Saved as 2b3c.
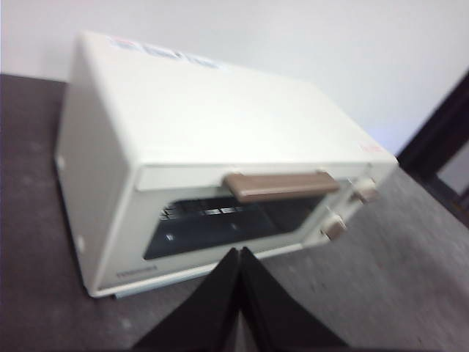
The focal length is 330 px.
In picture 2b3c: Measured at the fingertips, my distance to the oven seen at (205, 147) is 160 mm.
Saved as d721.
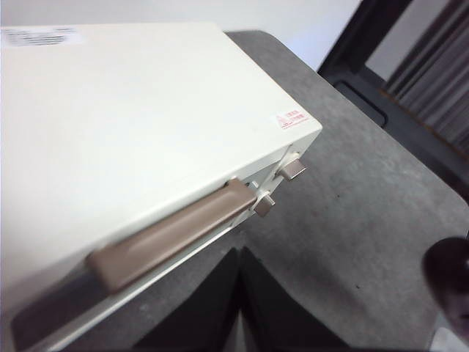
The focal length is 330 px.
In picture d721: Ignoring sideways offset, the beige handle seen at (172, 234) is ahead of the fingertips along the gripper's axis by 90 mm.
